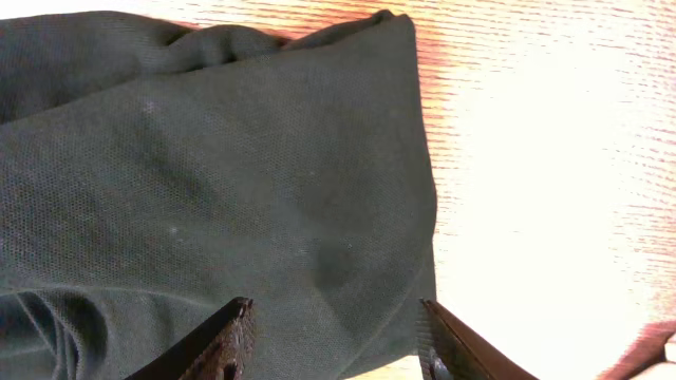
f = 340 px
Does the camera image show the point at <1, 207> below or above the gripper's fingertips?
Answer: above
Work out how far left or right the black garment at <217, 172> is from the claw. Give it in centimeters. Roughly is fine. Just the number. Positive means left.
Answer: 5
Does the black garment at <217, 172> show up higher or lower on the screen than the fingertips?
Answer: higher
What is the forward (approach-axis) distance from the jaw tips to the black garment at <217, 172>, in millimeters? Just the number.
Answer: 56
